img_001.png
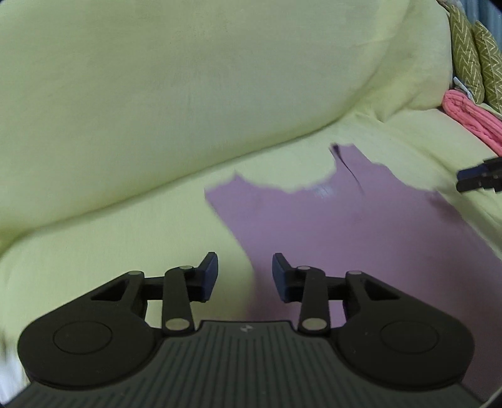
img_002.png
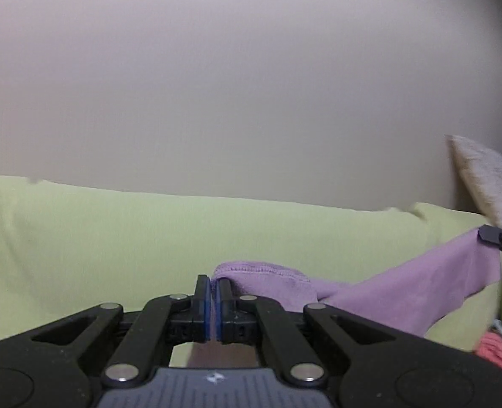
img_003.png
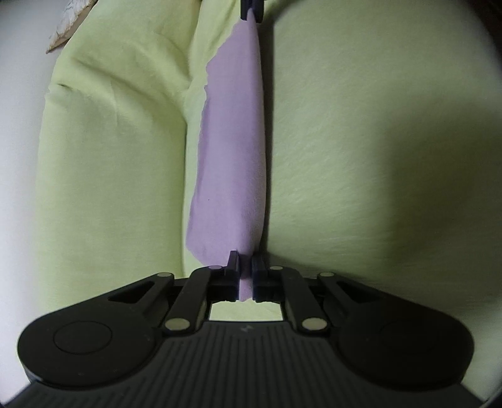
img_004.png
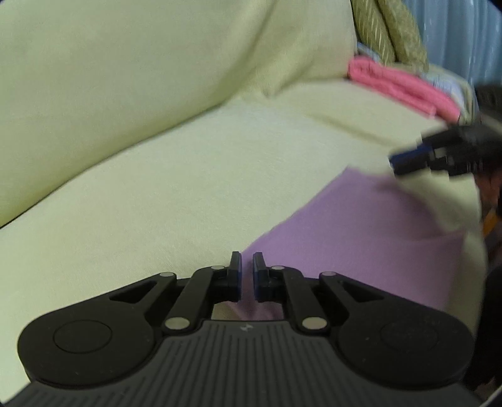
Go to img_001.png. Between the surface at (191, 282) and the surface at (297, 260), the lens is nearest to the surface at (191, 282).
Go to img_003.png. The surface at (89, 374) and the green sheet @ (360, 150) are fifteen centimetres apart.
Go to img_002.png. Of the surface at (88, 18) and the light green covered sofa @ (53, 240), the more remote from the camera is the surface at (88, 18).
